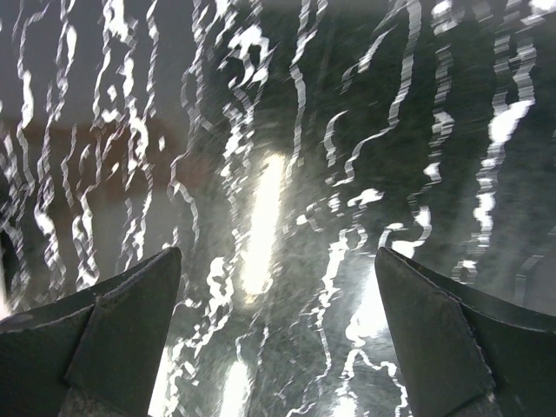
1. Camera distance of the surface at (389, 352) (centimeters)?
About 27 cm.
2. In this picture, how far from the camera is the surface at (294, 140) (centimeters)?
Approximately 26 cm.
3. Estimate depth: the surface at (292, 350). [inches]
Around 12 in.
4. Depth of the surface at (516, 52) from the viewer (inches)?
It's about 8 in away.
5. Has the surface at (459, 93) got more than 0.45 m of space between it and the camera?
no
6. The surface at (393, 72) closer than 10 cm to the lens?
no
